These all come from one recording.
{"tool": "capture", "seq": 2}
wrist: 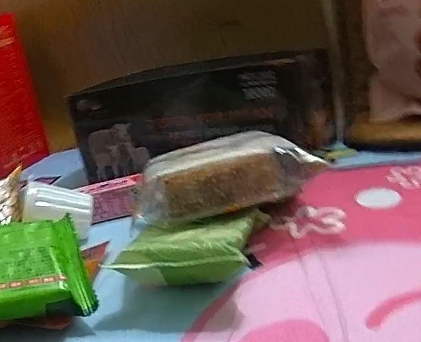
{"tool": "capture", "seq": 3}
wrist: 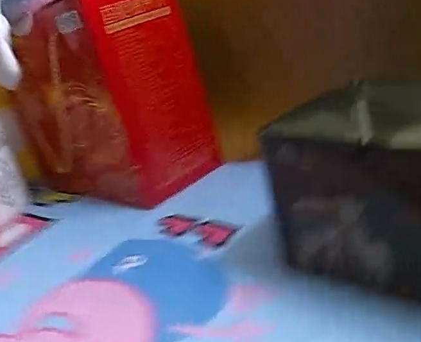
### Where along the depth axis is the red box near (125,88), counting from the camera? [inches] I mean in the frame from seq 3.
about 15.4 in

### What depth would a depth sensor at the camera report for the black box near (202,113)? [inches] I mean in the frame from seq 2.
about 13.7 in

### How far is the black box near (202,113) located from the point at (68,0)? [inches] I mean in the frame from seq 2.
about 12.2 in

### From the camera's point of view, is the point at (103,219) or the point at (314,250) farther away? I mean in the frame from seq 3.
the point at (103,219)

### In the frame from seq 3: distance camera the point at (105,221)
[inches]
about 16.3 in

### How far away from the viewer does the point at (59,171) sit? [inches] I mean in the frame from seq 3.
about 19.9 in

